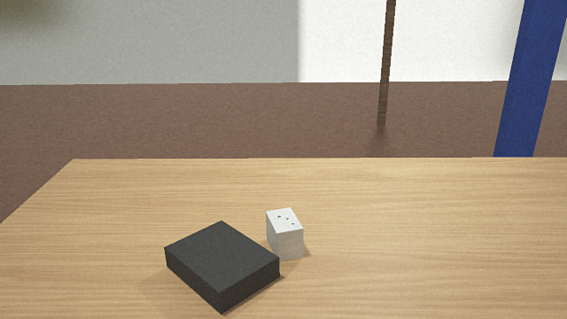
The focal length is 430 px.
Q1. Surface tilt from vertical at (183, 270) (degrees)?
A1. about 1 degree

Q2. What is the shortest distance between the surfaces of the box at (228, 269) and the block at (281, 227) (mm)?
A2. about 20 millimeters

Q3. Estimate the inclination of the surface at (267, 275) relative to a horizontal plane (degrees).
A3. about 90 degrees

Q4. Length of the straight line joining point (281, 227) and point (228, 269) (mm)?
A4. about 103 millimeters

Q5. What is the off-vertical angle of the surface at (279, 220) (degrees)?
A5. about 90 degrees

